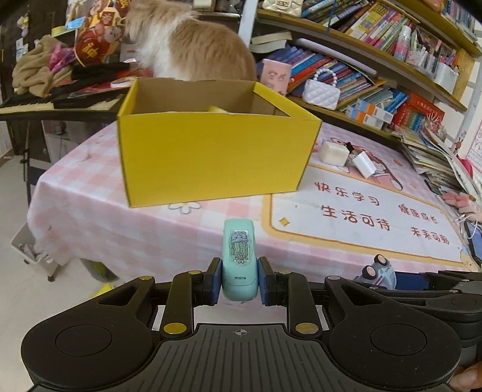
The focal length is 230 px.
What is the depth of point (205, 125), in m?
0.21
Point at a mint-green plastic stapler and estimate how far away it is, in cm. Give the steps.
Location: (239, 259)
Opposite edges: (222, 261), (257, 259)
Span in pixels = √((257 - 222)² + (261 - 259)²) = 35 px
Physical span ≈ 2.2 cm
Distance from the camera = focal length × physical span / span in pixels = 230 × 2.2 / 35 = 14.5 cm
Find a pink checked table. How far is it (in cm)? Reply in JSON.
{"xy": [90, 193], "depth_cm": 25.7}
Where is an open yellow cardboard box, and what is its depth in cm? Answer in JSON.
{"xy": [211, 156], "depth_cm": 24.3}
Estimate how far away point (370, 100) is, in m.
0.68
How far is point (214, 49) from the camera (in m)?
0.42
